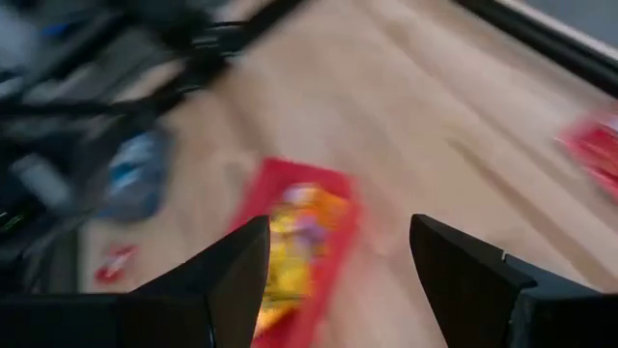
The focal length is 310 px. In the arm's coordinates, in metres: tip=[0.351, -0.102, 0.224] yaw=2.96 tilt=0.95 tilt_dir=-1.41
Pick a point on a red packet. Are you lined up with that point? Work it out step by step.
Red packet: at (589, 139)
Going straight down, the gripper lands at: (432, 304)
Offset right in the picture ≈ 0.167 m
Offset up in the picture ≈ 0.134 m
Picture right, in the arm's axes = (cos(yaw), sin(yaw)) = (cos(2.96), sin(2.96)) = (-0.984, 0.181)
Picture up, in the arm's axes = (-sin(yaw), cos(yaw)) = (-0.181, -0.984)
Move = offset right × picture right + offset up × picture up = 0.167 × (-0.984, 0.181) + 0.134 × (-0.181, -0.984) = (-0.189, -0.102) m
Goal = tip + move = (0.351, -0.102) + (-0.189, -0.102) = (0.162, -0.204) m
Length of the move = √((-0.189)² + (-0.102)²) = 0.215 m
Lined up (within 0.02 m)? 0.215 ≥ 0.02, so no
